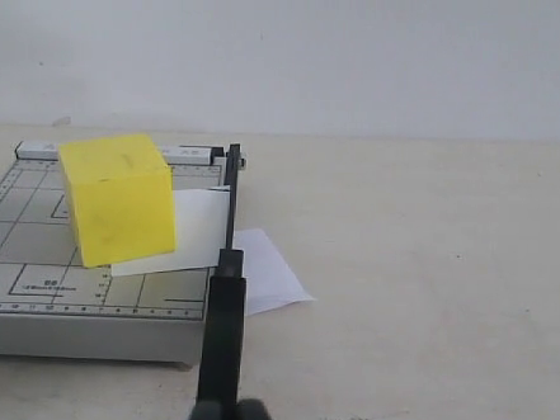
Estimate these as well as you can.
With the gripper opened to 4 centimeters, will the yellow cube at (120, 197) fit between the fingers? no
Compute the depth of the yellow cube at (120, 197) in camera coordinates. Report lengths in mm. 383
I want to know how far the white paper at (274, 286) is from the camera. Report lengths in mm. 454
